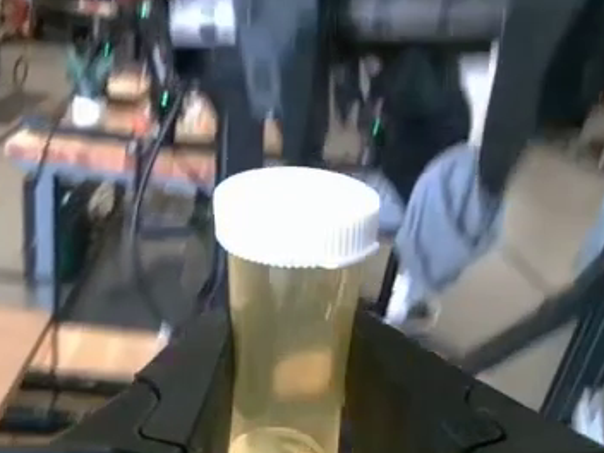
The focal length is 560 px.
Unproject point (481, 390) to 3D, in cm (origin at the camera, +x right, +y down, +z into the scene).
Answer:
(2.3, 2.2, 7.5)

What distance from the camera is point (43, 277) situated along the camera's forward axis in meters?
1.613

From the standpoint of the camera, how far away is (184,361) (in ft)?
0.257

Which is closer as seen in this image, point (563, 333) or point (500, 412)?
point (500, 412)

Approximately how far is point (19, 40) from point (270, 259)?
5.857 meters

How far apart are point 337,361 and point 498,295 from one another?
120.45 inches

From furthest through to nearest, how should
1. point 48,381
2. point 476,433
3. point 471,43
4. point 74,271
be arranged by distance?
point 74,271 → point 48,381 → point 471,43 → point 476,433

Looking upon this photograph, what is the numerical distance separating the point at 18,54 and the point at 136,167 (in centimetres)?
450.4

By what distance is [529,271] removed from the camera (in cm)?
333.3

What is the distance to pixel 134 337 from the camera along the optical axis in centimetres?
69.8

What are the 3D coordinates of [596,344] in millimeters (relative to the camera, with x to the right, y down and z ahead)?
(278, 113, 555)

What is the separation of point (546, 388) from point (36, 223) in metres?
1.372

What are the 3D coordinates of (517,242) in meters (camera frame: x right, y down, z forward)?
(1.374, 0.108, 3.733)

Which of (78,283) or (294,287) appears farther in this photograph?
(78,283)

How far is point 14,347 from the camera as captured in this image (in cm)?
41.5

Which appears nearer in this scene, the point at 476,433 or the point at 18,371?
the point at 476,433

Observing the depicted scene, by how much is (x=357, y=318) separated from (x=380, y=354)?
0.050 feet

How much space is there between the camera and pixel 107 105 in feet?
5.826

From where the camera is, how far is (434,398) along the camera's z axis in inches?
2.81

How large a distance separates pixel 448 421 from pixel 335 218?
36mm

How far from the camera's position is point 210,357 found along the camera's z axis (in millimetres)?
80

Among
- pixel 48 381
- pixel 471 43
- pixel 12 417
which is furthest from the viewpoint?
pixel 48 381

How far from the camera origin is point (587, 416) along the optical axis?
57.6 cm
